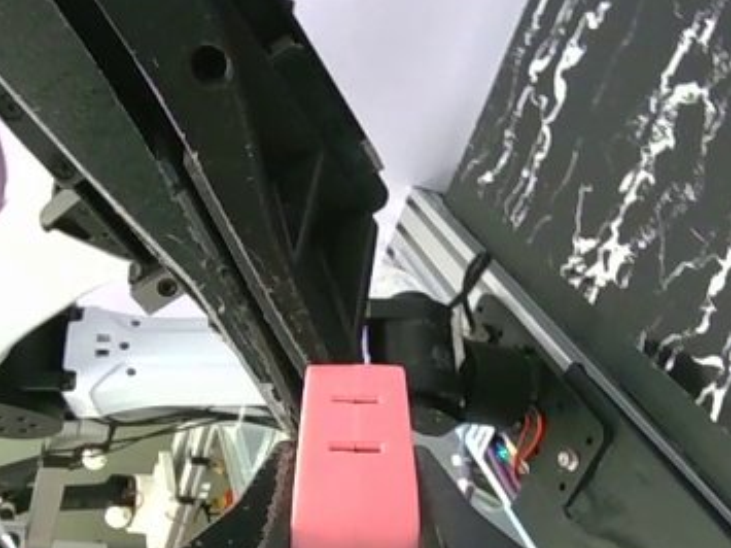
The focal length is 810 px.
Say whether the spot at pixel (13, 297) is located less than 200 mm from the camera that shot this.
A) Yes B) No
B)
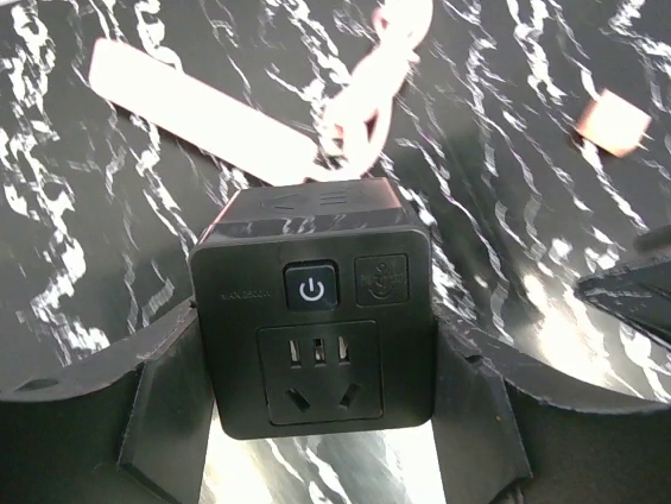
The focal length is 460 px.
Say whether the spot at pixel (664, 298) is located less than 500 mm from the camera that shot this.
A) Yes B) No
A)
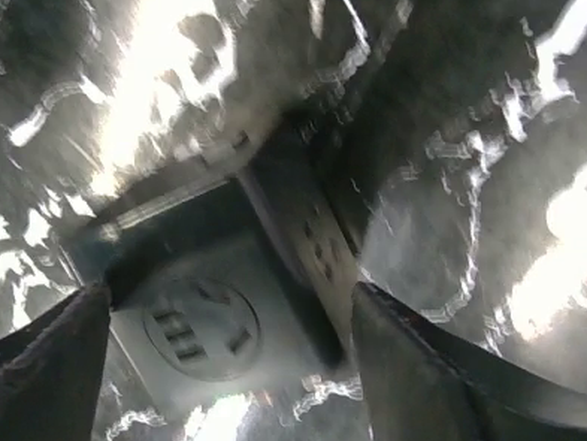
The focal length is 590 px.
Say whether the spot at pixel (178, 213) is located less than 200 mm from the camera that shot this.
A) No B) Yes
B)
